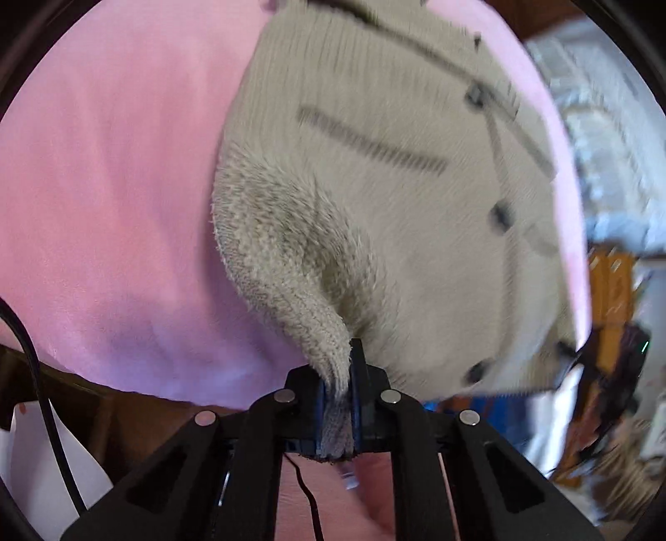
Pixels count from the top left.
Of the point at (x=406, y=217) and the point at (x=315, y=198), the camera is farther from the point at (x=406, y=217).
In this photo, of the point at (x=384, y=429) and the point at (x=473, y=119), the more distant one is the point at (x=473, y=119).
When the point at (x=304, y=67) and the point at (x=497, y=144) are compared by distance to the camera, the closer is the point at (x=304, y=67).
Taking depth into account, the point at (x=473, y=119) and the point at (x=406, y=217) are 7 inches apart.
